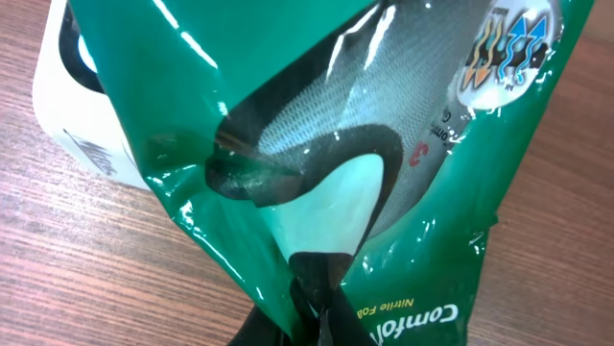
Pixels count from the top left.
Q: Between the surface at (197, 288) and the surface at (568, 259), how far is it (millimeters)? Number only.
A: 213
Q: Where along the depth axis is the surface at (610, 110), counting from the camera (millimeters)? Number only.
A: 214
Q: camera to the surface at (30, 279) distance pls
I need it in millimeters. Number only.
A: 147
Q: Check whether the distance from the camera to the surface at (201, 272) is below 200 mm.
A: yes
Q: Depth check: which is nearer the camera, the surface at (520, 203) or the surface at (213, 330)?
A: surface at (213, 330)
Q: I'd like to know which is nearer the camera: the surface at (197, 288) or the surface at (568, 259).
A: surface at (197, 288)
